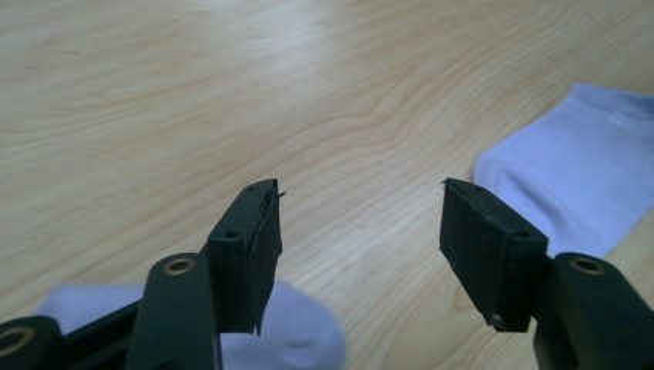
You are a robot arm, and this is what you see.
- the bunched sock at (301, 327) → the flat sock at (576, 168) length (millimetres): 192
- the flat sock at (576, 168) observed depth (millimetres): 207
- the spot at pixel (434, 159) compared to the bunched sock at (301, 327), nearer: bunched sock at (301, 327)
